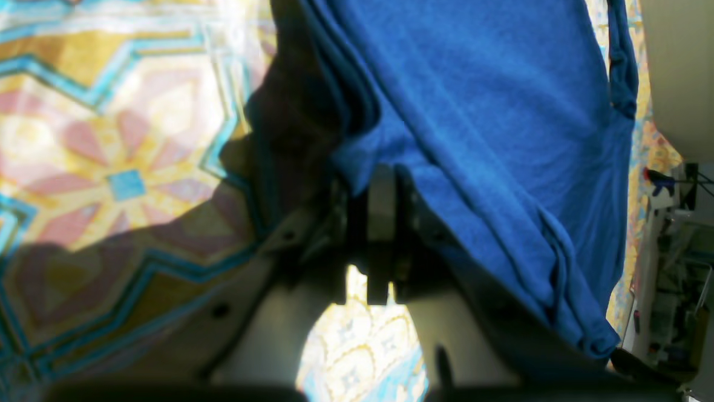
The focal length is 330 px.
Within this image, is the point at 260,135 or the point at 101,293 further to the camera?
the point at 260,135

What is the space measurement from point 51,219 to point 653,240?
1.18 metres

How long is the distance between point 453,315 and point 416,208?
35 mm

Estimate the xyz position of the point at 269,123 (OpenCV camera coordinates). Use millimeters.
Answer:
(-32, -28, 123)

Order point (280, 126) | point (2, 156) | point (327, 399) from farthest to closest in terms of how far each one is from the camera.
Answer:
point (327, 399) → point (280, 126) → point (2, 156)

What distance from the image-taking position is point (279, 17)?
0.12m

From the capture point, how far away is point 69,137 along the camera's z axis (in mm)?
88

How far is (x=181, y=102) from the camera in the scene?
4.11 inches

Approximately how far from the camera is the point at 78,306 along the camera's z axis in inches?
3.59

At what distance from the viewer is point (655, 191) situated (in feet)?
2.52

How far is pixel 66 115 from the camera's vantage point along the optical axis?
88mm

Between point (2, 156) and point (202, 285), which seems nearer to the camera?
point (2, 156)

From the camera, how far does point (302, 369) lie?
13.9 cm

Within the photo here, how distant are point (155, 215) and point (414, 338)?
15.0 centimetres

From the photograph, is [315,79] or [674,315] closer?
[315,79]

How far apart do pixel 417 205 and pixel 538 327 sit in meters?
0.05

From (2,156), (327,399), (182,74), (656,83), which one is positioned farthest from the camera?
(656,83)

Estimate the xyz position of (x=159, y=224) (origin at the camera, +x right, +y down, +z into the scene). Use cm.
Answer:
(-6.0, 0.7, 10.3)

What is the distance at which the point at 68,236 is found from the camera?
0.09m

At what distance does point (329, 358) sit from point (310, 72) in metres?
0.12

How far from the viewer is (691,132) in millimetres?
714

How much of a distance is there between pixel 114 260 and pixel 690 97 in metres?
0.97

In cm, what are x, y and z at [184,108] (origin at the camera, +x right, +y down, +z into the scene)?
(-5.4, -2.9, 10.5)
